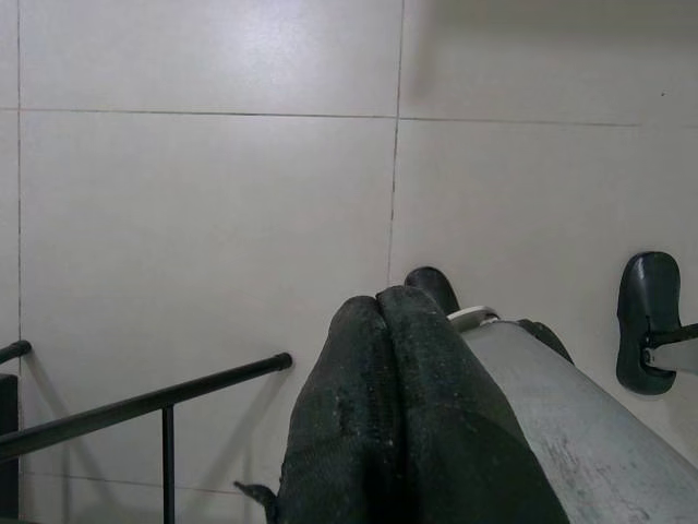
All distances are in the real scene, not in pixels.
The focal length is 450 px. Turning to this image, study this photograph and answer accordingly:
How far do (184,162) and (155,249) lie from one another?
0.14 metres

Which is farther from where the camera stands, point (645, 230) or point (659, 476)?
point (645, 230)

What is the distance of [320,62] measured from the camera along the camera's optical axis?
63.4 centimetres

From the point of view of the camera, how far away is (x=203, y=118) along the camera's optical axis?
660 millimetres

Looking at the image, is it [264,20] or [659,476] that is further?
[264,20]

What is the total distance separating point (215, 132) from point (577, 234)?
539mm

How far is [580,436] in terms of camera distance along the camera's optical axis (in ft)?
0.38

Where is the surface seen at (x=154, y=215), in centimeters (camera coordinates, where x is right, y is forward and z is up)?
(-30.7, 67.5, 7.3)

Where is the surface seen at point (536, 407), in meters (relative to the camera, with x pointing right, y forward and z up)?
(0.051, 0.127, -0.041)

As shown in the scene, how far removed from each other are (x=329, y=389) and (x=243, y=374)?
0.56 meters

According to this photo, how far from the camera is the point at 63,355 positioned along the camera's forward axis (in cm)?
70.4

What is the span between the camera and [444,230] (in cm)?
63.8

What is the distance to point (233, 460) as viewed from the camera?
2.230 feet

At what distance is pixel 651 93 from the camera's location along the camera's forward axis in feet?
1.96

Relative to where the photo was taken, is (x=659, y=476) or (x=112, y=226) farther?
(x=112, y=226)

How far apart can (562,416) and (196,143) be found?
0.65m

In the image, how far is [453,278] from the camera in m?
0.64

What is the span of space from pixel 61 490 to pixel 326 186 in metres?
0.67

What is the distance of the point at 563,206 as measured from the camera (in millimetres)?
618

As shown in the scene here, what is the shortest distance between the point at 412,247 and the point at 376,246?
0.05m

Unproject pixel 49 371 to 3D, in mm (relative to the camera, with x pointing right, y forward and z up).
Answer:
(-491, 708, -172)
